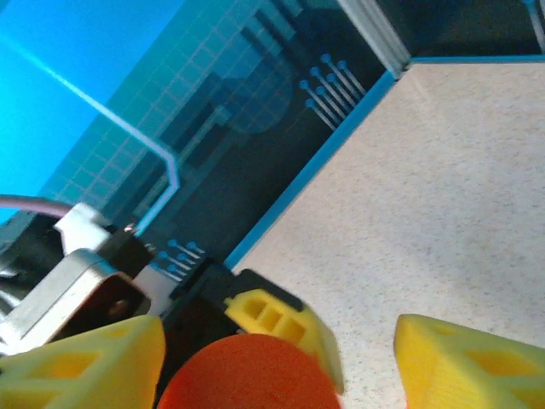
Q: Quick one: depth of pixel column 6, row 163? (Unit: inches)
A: 23.7 in.
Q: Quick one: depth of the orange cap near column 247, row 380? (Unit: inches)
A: 3.4 in.
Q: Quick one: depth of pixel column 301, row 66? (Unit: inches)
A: 28.3 in.
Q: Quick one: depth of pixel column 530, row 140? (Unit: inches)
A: 16.6 in.
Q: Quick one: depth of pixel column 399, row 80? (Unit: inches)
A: 27.9 in.
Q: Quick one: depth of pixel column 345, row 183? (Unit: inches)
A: 25.4 in.
